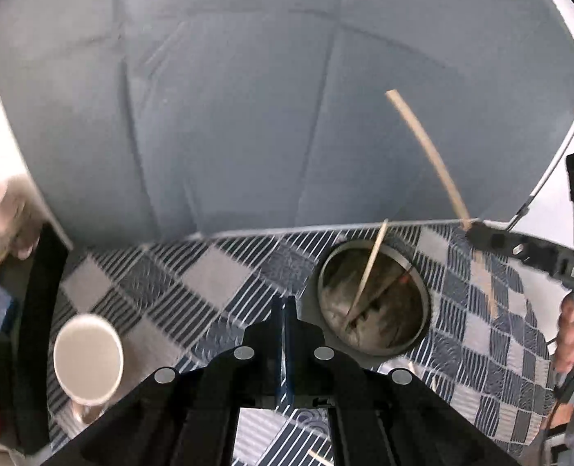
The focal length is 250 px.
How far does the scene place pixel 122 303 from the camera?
28.4 cm

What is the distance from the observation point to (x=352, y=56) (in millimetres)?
201

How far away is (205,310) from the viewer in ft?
1.004

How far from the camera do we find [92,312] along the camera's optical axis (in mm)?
262

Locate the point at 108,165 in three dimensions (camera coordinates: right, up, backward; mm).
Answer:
(-210, 82, -236)

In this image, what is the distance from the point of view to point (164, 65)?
0.566 ft

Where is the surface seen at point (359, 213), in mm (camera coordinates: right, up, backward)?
(124, 34, -415)

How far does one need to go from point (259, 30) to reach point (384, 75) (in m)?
0.140

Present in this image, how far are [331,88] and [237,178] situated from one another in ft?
0.506

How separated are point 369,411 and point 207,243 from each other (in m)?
0.354

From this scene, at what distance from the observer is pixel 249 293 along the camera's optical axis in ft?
1.095

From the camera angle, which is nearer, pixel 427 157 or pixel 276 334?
pixel 276 334

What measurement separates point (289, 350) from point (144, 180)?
277 mm

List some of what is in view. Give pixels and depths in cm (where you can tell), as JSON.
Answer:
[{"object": "blue patterned tablecloth", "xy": [208, 278], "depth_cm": 33.7}, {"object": "blue padded backrest", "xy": [241, 118], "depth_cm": 24.0}, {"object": "holder", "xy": [376, 298]}, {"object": "white mug", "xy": [88, 361], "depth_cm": 18.7}]

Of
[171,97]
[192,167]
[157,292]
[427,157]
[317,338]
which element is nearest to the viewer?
[317,338]

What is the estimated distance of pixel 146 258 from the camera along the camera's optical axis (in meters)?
0.334

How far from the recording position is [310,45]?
187 millimetres

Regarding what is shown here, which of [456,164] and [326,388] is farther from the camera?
[456,164]
